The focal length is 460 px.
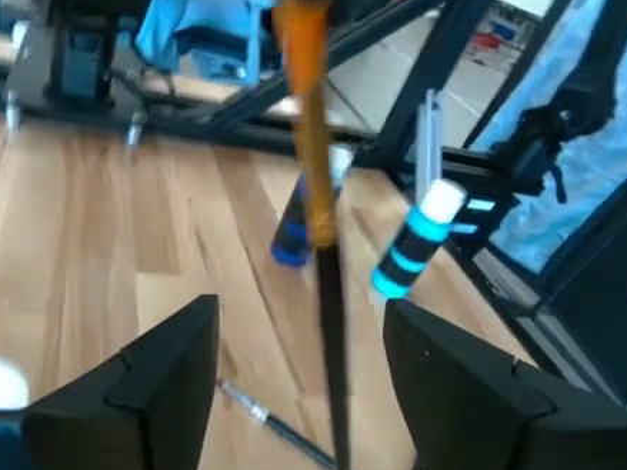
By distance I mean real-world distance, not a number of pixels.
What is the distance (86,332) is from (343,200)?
1.013ft

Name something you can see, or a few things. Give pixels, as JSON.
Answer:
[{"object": "brush", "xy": [323, 270]}]

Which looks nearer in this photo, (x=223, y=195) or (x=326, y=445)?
(x=326, y=445)

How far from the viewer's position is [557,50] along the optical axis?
6.382ft

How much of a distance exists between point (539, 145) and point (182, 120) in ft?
1.609

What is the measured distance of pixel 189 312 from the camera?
92 mm

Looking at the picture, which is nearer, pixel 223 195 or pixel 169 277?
pixel 169 277

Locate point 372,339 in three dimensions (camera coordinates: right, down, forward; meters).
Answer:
(0.042, 0.077, 0.346)

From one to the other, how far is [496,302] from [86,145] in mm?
408

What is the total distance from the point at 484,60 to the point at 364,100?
178.0 cm

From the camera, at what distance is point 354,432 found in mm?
275

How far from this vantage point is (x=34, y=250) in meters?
0.288

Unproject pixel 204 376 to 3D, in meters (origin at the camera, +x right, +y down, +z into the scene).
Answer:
(-0.021, 0.027, 0.087)

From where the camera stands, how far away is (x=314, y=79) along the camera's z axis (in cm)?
9.1

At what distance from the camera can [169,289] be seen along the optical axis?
1.009ft

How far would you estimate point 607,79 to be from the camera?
595 millimetres

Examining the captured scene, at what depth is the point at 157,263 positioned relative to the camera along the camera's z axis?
322 millimetres

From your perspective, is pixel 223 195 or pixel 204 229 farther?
pixel 223 195
